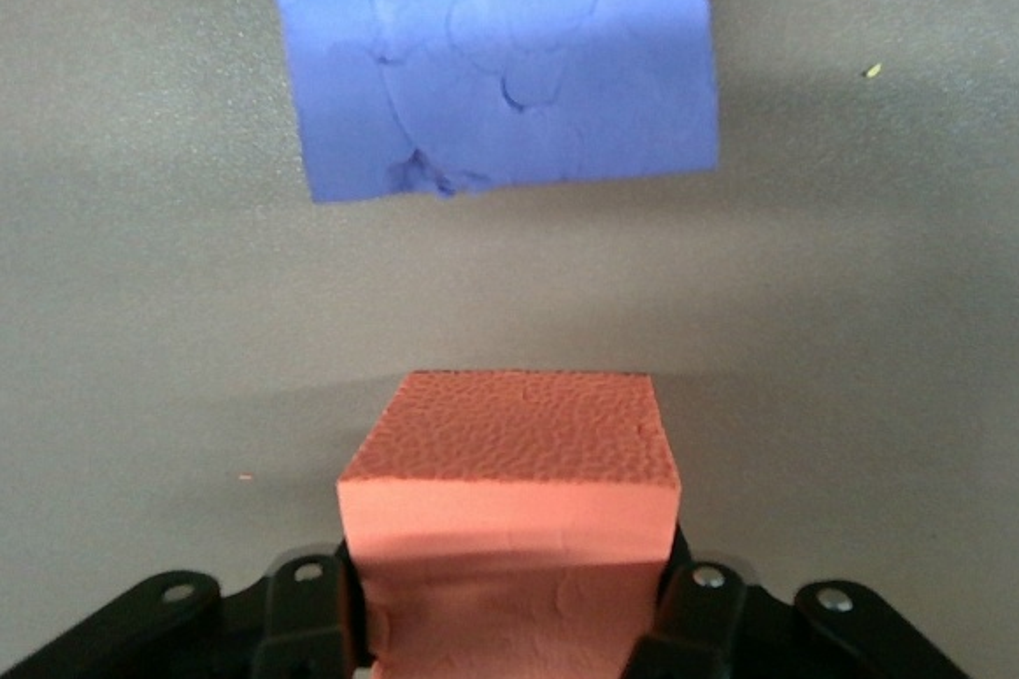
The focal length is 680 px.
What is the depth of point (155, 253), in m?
0.16
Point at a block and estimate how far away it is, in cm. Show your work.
Location: (509, 499)
Edge pixels: (346, 534), (672, 534)
Apparent size = 672 - 346 = 326 px
Real size ~ 5.7 cm
Depth = focal length * real size / apparent size = 680 * 5.7 / 326 = 11.9 cm
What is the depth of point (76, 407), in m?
0.17
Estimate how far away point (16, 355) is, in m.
0.16
